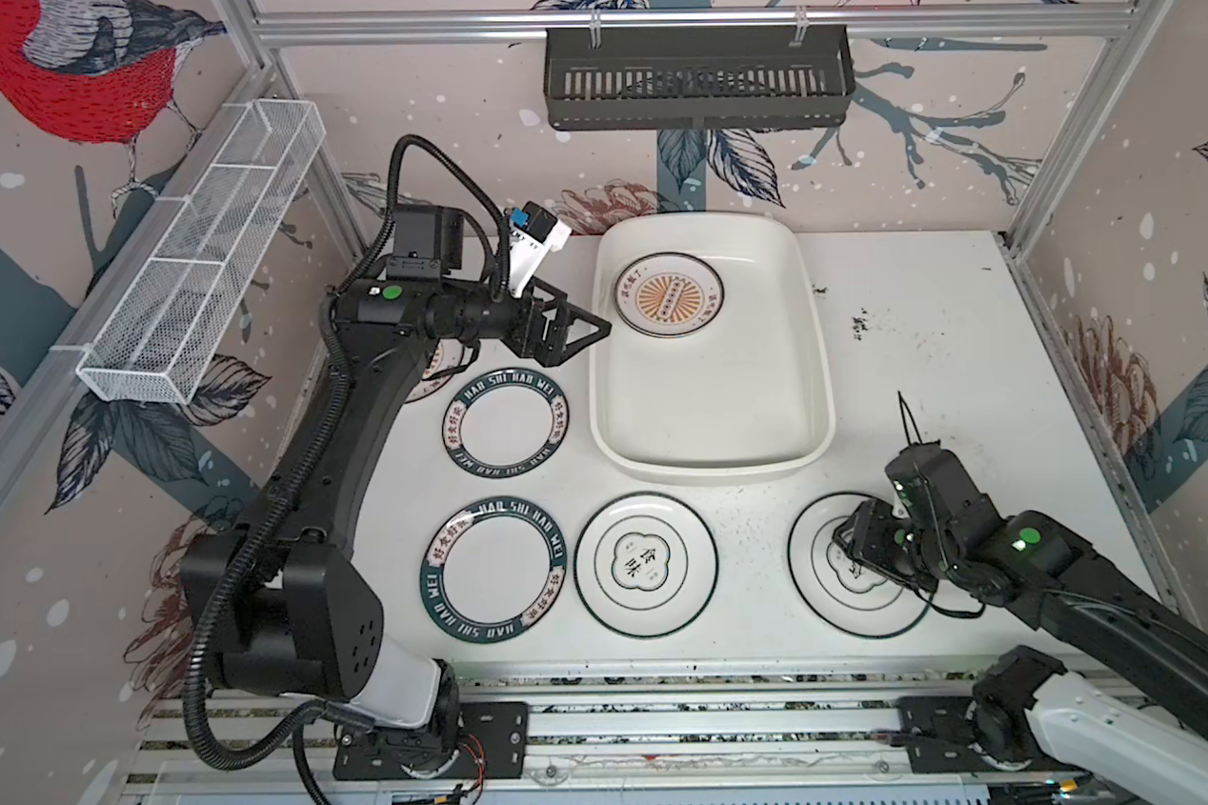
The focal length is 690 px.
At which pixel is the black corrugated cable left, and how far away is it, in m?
(311, 439), 0.476 m
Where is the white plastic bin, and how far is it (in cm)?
(708, 341), 108.7 cm
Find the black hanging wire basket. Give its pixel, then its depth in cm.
(598, 79), 95.6 cm
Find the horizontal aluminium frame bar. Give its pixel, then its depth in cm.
(279, 27), 93.5 cm
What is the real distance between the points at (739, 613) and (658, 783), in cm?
19.8
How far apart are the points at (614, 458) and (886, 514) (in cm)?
33.1
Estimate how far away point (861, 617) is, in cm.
82.2
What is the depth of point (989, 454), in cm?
97.0
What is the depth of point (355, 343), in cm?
53.8
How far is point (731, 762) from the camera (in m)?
0.737
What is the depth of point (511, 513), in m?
0.908
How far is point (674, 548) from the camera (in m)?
0.881
